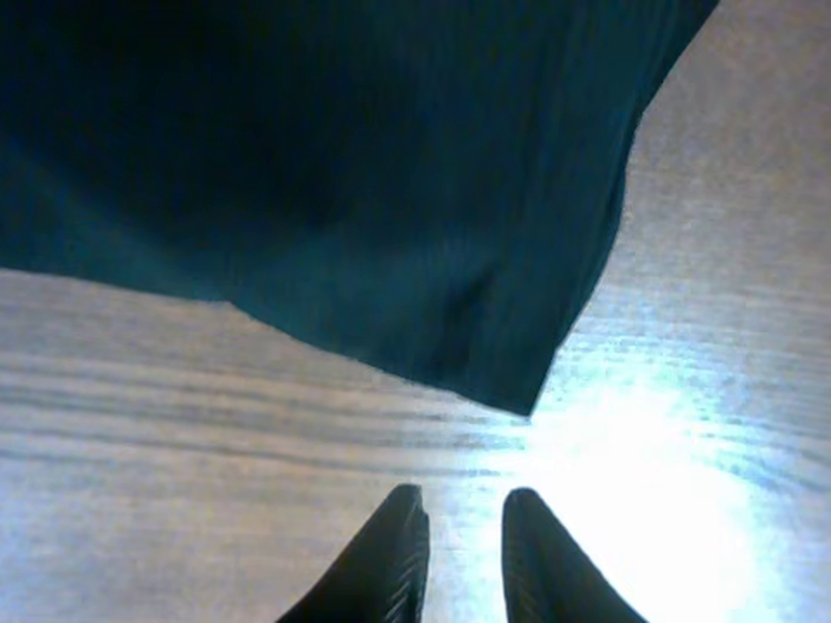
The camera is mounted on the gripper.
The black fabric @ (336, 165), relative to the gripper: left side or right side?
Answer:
left
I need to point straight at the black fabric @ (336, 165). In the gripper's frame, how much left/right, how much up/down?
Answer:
Left: 35 mm and up: 44 mm.
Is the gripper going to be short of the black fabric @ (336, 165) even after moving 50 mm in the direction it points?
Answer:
Yes.
